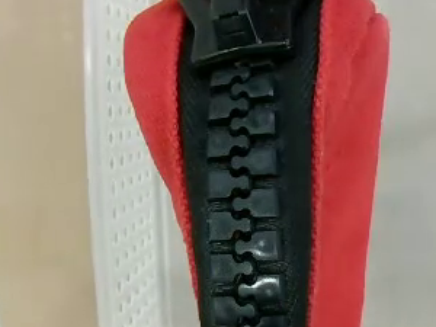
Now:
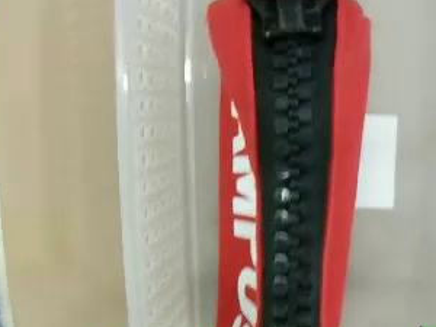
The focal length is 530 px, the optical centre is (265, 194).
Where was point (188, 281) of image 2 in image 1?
[159, 275]
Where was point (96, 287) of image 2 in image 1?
[74, 280]
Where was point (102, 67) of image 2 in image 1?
[77, 71]
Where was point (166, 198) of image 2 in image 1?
[135, 196]
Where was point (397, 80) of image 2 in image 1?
hidden
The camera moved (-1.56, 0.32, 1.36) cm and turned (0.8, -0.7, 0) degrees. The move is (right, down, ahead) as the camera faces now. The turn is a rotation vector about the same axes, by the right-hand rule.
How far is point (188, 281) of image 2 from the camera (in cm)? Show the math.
Same point in image 1: (159, 275)
Lens distortion: small
Corrected for the turn = (159, 275) rotated by (-0.8, 0.7, 0) degrees = (165, 282)
Disparity in x = 165 - 188 = -23 px
Pixels from centre = 165 - 265 = -100 px
Depth = (focal length · move right - pixels from centre · move ahead) / disparity = (530 · (-1.56) - (-100) · 1.36) / (-23) = (-826.8 - (-136)) / (-23) = -690.8 / (-23) = 30.0 cm
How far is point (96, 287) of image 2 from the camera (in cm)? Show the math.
Same point in image 1: (74, 280)
Lens distortion: too large to triangulate
Estimated depth ≈ 30.5 cm
